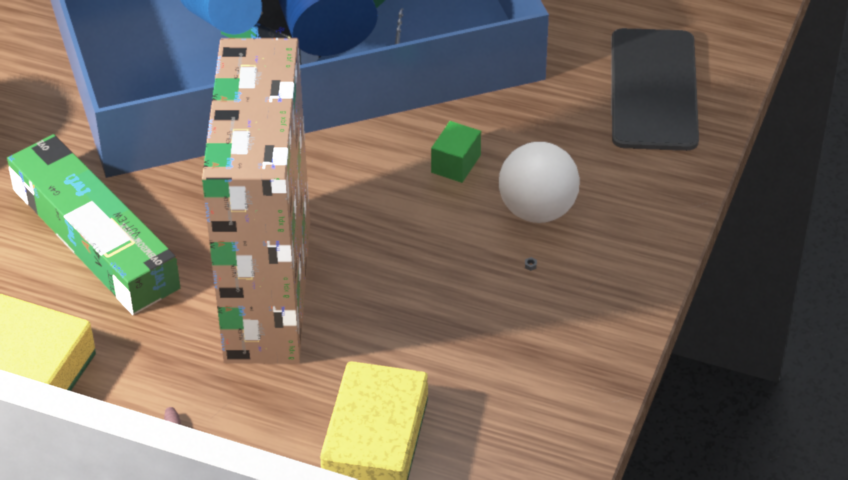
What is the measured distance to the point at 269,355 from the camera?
5.153ft

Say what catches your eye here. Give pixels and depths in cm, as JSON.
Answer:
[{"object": "block", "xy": [455, 151], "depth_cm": 170.1}, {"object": "box", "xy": [94, 224], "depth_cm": 163.1}]

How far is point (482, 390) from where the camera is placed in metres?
1.558

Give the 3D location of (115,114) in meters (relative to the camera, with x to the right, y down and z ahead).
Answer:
(-0.256, -0.104, 1.679)

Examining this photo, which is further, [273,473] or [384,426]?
[384,426]

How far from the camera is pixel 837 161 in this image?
9.725 feet

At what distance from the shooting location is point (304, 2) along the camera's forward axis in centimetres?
171.3

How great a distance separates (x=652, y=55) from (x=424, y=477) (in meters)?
0.511

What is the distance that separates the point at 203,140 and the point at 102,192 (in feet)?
0.376

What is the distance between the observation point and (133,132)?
1699 mm

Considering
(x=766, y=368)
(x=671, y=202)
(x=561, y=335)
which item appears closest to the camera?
(x=561, y=335)

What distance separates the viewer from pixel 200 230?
168.0 centimetres

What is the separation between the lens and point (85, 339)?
1558 mm

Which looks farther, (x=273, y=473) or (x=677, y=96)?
(x=677, y=96)

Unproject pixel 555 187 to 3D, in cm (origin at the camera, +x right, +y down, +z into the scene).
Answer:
(10.7, -4.3, 163.9)

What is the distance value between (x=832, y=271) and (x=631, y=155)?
1.145 m

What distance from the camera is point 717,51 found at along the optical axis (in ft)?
6.020

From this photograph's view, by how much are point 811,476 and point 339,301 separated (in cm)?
112.1
